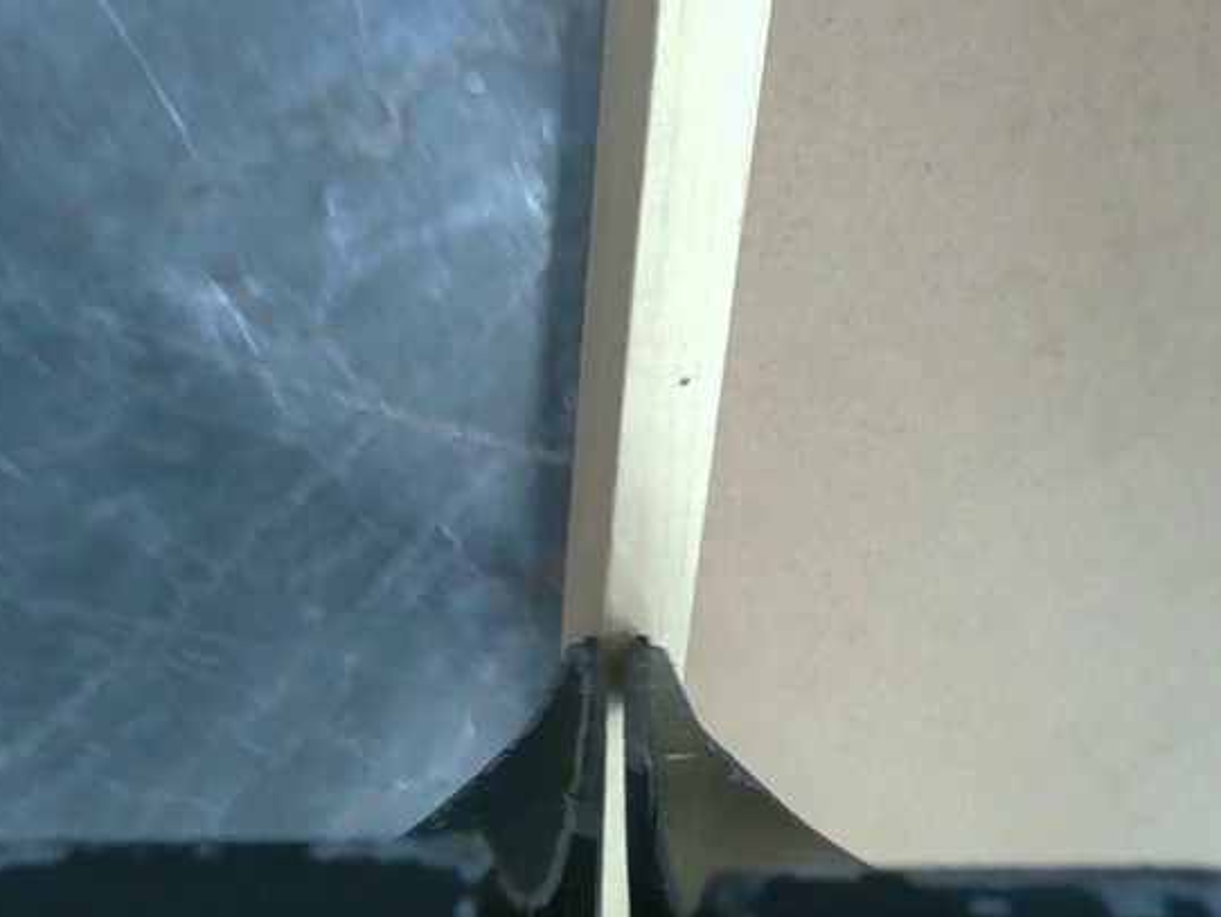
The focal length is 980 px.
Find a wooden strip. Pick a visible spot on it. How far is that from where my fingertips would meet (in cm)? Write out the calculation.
Where the fingertips would meet: pixel (617, 665), depth ≈ 14.9 cm
Wooden strip: pixel (683, 50), depth ≈ 11.9 cm
Ahead = object depth − fingertip depth = 11.9 − 14.9 = -3.0 cm
Right of the fingertips ≈ 0.8 cm
Down from the fingertips ≈ -7.9 cm
Straight-line distance = √(ahead² + right² + down²) = √((-3.0)² + 0.8² + (-7.9)²) = 8.5 cm
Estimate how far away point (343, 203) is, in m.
0.118
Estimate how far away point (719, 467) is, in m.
0.154
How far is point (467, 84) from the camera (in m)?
0.118
